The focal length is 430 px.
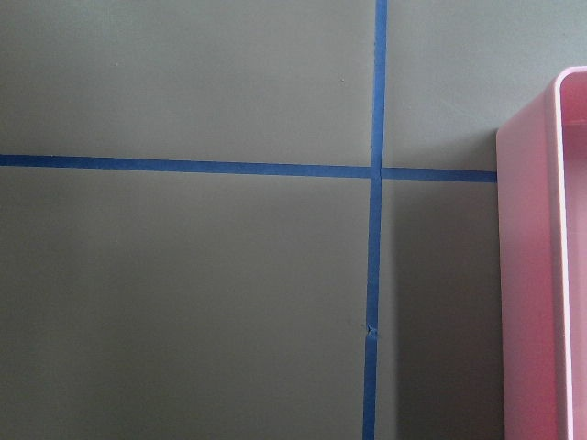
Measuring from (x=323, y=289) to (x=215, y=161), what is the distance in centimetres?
14.5

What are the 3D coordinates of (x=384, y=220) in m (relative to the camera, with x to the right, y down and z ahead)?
(0.078, -0.001, 0.365)

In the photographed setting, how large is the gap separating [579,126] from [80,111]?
0.430 meters

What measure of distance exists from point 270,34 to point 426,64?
0.456 ft

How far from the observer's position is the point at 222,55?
373mm

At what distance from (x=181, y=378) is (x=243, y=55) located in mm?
284

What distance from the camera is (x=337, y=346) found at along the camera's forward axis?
361 mm

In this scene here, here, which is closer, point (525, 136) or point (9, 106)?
point (525, 136)

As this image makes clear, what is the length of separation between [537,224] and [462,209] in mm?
77

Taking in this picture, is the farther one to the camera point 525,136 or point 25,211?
point 25,211

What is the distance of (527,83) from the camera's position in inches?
14.42

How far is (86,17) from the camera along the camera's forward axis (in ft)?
1.239

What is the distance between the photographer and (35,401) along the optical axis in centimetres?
36.6

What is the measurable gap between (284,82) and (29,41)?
9.12 inches

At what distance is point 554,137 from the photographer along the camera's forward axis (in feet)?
0.870

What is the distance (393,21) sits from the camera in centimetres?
37.1

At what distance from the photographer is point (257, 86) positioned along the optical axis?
372 mm

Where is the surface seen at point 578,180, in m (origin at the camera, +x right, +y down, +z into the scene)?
(0.240, -0.035, 0.358)

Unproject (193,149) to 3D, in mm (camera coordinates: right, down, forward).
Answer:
(-87, -63, 371)

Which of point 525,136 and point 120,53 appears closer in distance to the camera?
point 525,136

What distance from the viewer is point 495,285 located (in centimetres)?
36.0
